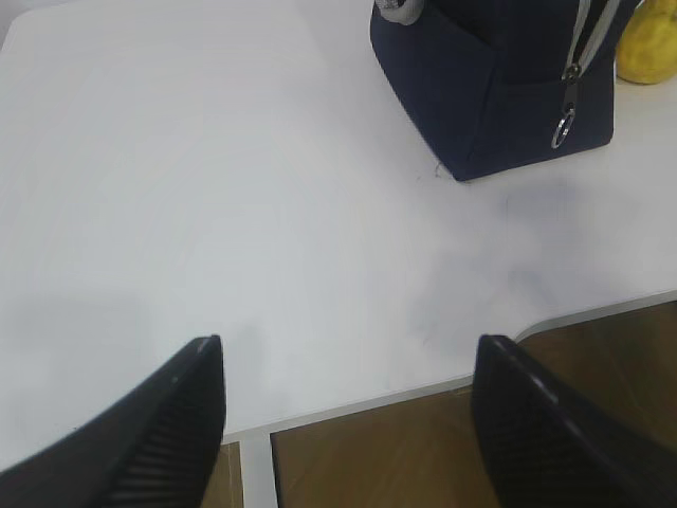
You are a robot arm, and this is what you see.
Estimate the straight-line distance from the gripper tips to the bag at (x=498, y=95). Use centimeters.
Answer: 28.6 centimetres
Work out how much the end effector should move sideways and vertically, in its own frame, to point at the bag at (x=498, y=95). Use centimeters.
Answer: right by 10.4 centimetres, up by 3.5 centimetres
